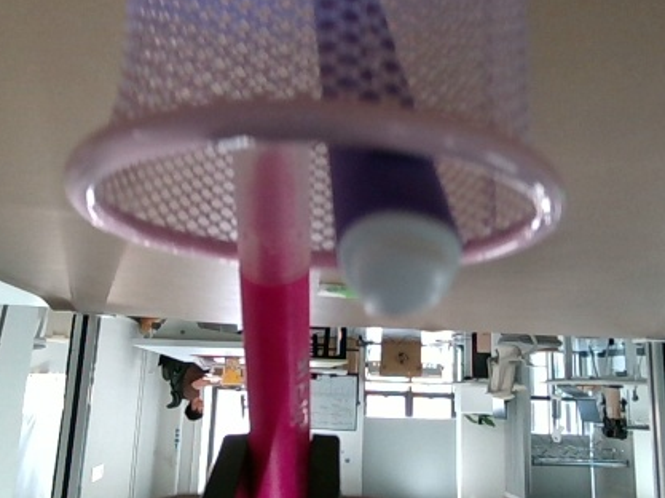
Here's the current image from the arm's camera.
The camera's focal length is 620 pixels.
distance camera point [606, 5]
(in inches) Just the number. 8.2
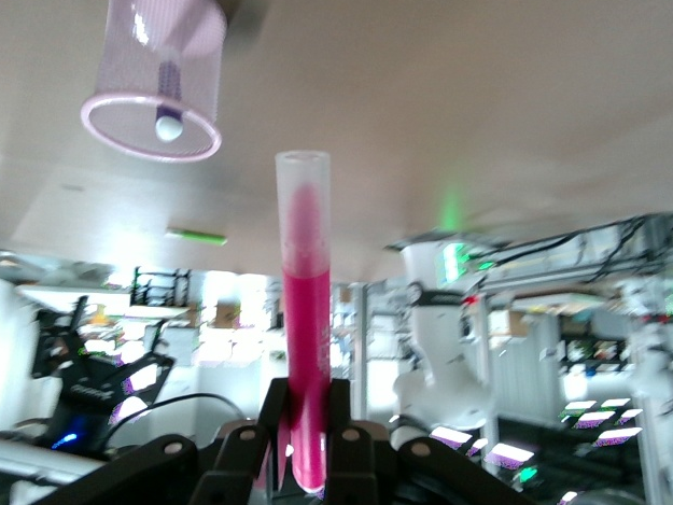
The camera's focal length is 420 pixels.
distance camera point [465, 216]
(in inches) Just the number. 30.6
